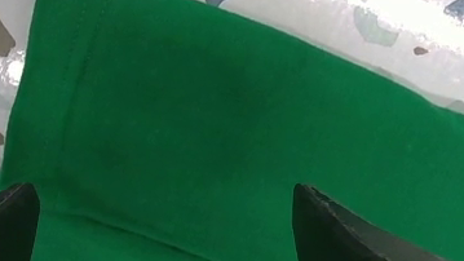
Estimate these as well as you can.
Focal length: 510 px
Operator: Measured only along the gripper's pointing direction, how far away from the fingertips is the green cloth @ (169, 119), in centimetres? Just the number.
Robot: 4
